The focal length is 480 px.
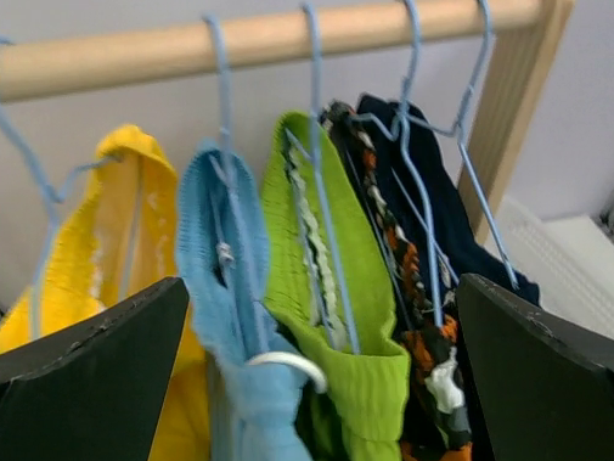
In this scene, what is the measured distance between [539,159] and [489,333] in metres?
0.820

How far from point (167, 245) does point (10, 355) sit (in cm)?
40.9

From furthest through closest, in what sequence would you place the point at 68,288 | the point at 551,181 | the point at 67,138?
1. the point at 551,181
2. the point at 67,138
3. the point at 68,288

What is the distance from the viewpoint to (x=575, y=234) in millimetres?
940

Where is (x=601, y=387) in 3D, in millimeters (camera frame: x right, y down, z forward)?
(45, 24, 70)

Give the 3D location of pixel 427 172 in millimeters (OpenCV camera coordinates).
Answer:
(116, -56, 449)

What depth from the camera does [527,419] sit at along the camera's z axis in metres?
0.098

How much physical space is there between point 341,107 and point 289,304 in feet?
0.697

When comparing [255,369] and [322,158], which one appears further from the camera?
[322,158]

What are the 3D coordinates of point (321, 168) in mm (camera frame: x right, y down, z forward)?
(15, -61, 465)

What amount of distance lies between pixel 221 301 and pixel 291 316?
0.062 m

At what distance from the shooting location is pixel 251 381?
10.19 inches

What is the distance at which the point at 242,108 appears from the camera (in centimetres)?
63.2

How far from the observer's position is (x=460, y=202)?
1.461 ft

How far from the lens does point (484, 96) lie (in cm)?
38.0

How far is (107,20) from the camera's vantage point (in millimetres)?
515

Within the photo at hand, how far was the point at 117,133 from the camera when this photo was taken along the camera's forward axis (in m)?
0.430

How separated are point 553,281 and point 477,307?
787 mm

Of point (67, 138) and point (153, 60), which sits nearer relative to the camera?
point (153, 60)

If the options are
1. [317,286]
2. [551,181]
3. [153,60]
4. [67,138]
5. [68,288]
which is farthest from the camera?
[551,181]

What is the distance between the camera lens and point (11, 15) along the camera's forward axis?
1.616 feet

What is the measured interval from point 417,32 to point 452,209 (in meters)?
0.205

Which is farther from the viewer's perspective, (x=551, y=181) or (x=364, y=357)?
(x=551, y=181)
